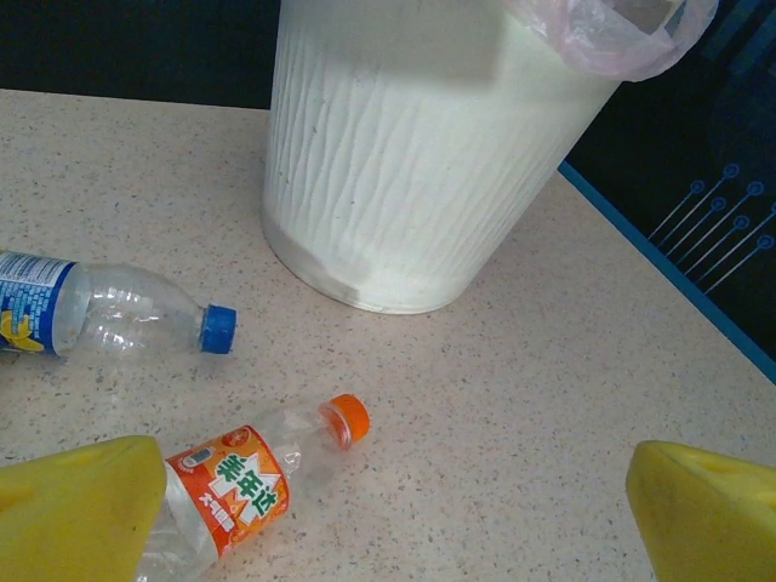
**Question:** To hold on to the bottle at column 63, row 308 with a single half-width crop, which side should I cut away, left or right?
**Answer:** Right

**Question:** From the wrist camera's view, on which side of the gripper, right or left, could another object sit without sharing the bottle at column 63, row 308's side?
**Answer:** Right

